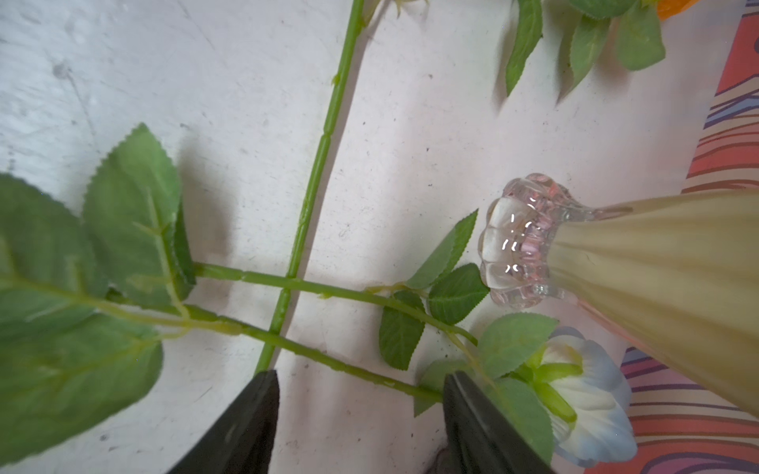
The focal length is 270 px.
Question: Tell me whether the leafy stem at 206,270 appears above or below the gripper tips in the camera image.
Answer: above

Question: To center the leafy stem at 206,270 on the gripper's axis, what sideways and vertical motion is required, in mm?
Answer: left: 68 millimetres, up: 26 millimetres

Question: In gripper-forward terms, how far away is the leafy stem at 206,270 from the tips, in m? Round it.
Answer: 0.03 metres

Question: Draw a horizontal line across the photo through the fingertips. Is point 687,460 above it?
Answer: no

